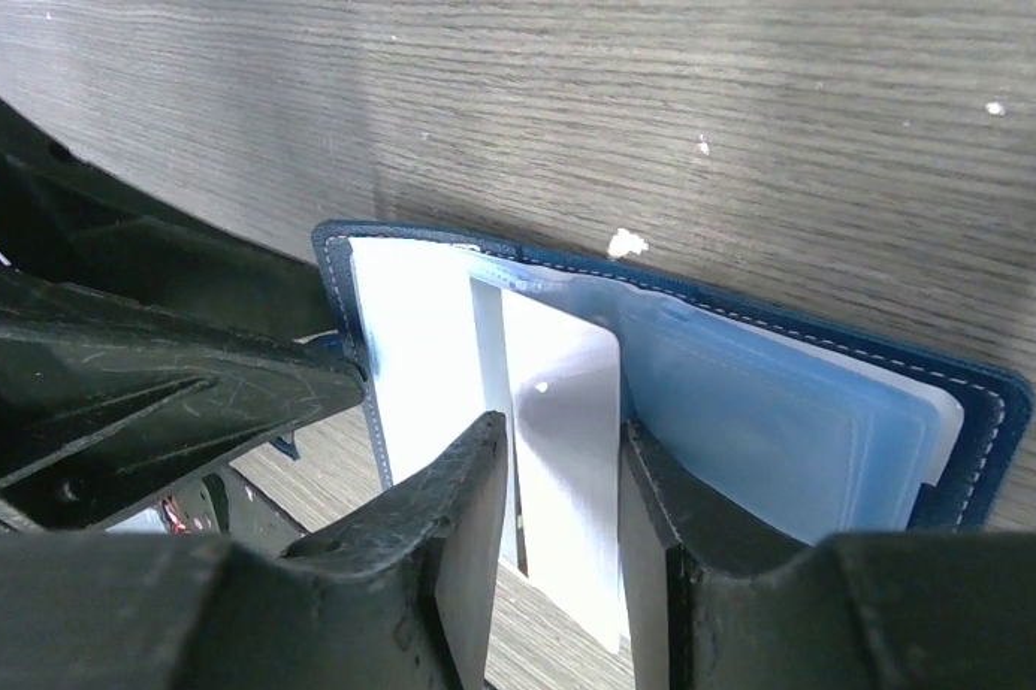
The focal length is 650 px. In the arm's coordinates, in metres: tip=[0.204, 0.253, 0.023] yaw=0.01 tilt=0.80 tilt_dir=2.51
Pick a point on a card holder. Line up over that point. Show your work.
Card holder: at (990, 389)
Where the gripper would land: (563, 431)
Gap right in the image ≈ 0.077 m
Gap up in the image ≈ 0.033 m
Image right, in the arm's axes = (cos(yaw), sin(yaw)) = (cos(0.01), sin(0.01)) = (1.000, 0.010)
Image up, in the arm's axes = (-sin(yaw), cos(yaw)) = (-0.010, 1.000)
Move = gap right × image right + gap up × image up = 0.077 × (1.000, 0.010) + 0.033 × (-0.010, 1.000) = (0.077, 0.034) m
Target = tip + move = (0.204, 0.253) + (0.077, 0.034) = (0.281, 0.287) m
Length of the move = √(0.077² + 0.034²) = 0.084 m
Lined up before the move (within 0.02 m)? 0.084 ≥ 0.02, so no
